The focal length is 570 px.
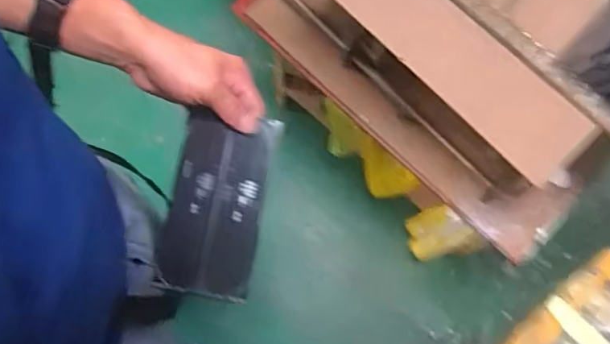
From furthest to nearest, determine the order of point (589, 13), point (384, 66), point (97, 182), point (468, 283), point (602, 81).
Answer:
point (468, 283), point (384, 66), point (589, 13), point (602, 81), point (97, 182)

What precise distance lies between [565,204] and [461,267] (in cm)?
55.9

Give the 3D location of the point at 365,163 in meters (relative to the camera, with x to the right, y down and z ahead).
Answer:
(0.142, -0.021, 1.325)

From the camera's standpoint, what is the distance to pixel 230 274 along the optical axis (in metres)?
0.510

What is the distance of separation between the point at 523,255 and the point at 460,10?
0.414 m

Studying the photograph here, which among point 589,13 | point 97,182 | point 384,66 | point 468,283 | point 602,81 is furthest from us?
point 468,283

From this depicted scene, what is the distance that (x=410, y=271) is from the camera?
145.6 centimetres

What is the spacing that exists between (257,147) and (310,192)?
3.396 feet

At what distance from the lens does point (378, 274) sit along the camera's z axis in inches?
58.18

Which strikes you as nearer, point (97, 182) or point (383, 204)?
point (97, 182)

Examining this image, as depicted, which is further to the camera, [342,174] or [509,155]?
[342,174]

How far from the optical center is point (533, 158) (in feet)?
2.291

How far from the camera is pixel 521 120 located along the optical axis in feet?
2.294

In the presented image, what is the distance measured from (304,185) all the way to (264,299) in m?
0.324

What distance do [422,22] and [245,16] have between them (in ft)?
1.183

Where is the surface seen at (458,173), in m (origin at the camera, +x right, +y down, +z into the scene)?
(0.252, 0.003, 0.933)

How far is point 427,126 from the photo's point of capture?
3.017ft

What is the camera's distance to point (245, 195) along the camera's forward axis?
509 mm

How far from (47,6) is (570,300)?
549 millimetres

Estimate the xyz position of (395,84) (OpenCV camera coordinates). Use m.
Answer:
(0.144, -0.140, 0.903)

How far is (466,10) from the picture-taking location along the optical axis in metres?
0.749

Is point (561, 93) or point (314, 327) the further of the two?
point (314, 327)

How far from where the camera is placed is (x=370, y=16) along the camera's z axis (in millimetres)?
750
